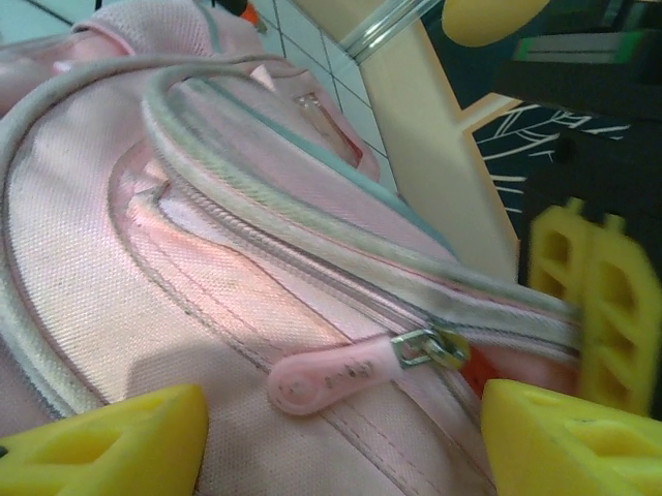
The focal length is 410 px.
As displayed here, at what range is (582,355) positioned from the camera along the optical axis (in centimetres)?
9.3

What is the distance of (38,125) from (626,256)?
5.71 inches

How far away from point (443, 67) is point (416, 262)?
628 mm

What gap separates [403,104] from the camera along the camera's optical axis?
0.65 meters

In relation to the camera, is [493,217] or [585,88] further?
[493,217]

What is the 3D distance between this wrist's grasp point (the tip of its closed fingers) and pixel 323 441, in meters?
0.01

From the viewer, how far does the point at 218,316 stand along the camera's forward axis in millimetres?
100

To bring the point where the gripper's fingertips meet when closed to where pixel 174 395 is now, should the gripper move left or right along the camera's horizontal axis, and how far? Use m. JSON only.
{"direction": "left", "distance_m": 0.034}

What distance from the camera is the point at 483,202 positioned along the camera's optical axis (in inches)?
21.08

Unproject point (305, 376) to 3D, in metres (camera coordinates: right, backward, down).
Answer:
(-0.006, -0.091, 0.028)

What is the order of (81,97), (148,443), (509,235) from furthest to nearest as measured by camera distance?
1. (509,235)
2. (81,97)
3. (148,443)

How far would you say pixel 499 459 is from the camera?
0.08 m

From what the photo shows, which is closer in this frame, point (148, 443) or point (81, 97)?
point (148, 443)

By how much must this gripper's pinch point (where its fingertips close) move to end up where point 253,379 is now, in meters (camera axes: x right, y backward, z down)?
(-0.020, -0.005, -0.004)

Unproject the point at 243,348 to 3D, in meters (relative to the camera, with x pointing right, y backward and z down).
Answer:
(-0.021, -0.098, 0.023)

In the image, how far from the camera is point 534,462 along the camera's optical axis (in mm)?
67

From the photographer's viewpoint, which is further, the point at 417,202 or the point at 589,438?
the point at 417,202

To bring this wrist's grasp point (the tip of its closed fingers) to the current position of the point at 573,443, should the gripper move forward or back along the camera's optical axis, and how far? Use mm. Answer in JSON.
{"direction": "back", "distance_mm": 31}

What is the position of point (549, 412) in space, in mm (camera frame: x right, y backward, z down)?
(39, -71, 28)

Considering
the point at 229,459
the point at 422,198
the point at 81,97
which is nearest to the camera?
the point at 229,459

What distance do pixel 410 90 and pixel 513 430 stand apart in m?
0.66

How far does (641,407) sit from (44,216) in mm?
140

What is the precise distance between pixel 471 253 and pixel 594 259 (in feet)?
1.51

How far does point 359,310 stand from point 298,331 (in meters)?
0.01

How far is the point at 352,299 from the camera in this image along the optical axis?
96mm

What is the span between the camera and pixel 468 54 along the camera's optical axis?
607 mm

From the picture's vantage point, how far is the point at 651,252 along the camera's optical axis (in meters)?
0.07
